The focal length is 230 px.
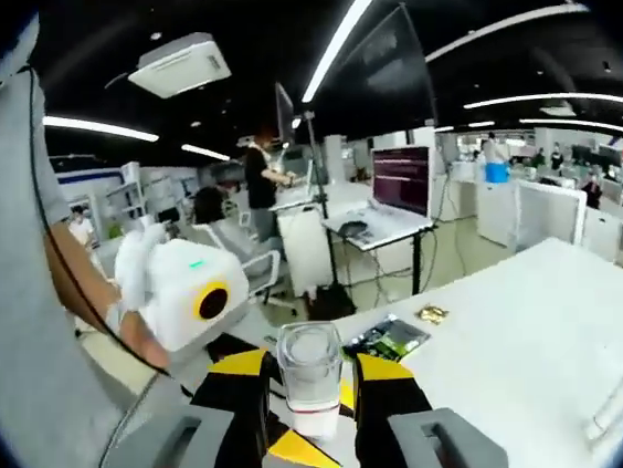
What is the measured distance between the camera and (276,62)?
2577 millimetres

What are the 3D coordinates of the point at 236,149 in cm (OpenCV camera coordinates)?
(-166.8, -191.2, 485.7)

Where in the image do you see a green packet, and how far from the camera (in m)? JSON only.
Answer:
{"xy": [383, 341], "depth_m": 0.410}

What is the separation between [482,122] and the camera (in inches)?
161.38

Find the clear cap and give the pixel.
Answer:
[309, 368]

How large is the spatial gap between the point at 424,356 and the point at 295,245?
1515 millimetres

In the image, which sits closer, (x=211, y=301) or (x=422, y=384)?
(x=211, y=301)

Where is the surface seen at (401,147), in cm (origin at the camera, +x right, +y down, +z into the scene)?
(30.0, -29.2, 70.6)

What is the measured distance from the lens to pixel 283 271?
1819 millimetres

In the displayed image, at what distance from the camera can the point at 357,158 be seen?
17.087 ft

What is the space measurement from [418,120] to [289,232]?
4.578 ft

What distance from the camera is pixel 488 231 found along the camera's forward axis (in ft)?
7.740

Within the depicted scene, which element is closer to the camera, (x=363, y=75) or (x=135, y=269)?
(x=135, y=269)

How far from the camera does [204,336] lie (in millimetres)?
127

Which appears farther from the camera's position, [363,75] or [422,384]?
[363,75]

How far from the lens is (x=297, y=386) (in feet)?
0.349

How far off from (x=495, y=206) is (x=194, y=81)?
3.914 metres

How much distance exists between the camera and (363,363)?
94mm

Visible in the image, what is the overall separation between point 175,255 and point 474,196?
162.77 inches
